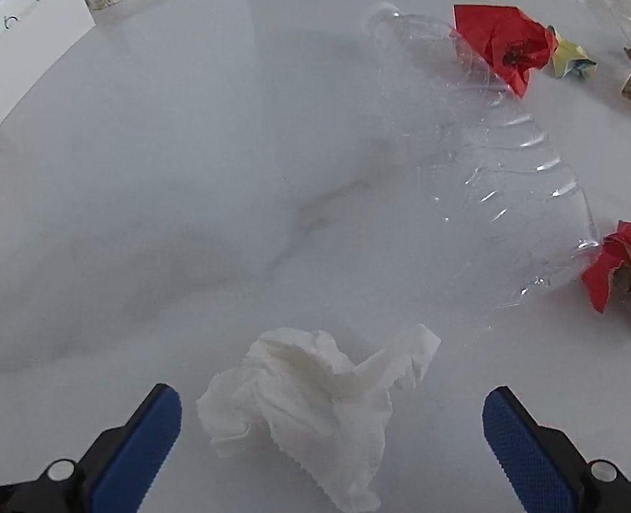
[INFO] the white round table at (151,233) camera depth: 20.2 cm
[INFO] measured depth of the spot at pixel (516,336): 15.9 cm
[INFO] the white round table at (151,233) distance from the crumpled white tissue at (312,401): 13.1 cm
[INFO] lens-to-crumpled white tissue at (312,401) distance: 13.8 cm
